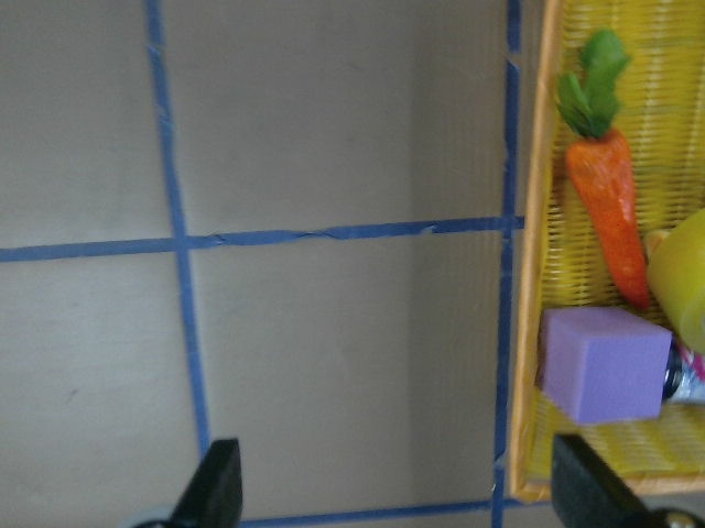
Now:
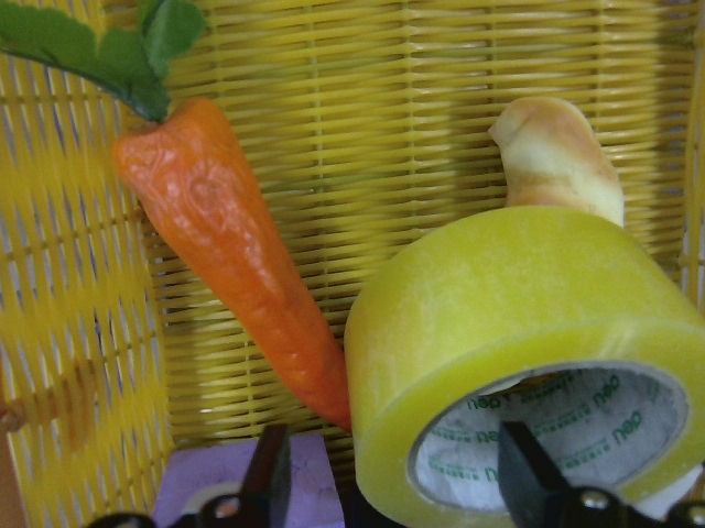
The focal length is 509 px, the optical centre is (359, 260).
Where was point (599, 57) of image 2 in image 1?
out of view
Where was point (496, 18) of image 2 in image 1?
out of view
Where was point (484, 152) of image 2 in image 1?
out of view
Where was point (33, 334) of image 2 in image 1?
[541, 235]
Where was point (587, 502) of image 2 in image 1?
on the gripper
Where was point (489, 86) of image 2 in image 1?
out of view
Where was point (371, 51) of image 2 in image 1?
[678, 103]
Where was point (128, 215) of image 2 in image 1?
[545, 181]
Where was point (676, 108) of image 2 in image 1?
out of view
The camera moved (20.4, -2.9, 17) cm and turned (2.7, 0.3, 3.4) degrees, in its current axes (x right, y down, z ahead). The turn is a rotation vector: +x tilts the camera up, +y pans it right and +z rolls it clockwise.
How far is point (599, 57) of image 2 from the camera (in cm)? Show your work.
In image 1: out of view, so can't triangulate
Depth ≈ 18.8 cm
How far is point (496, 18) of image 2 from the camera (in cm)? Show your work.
In image 1: out of view, so can't triangulate
Depth ≈ 18.1 cm
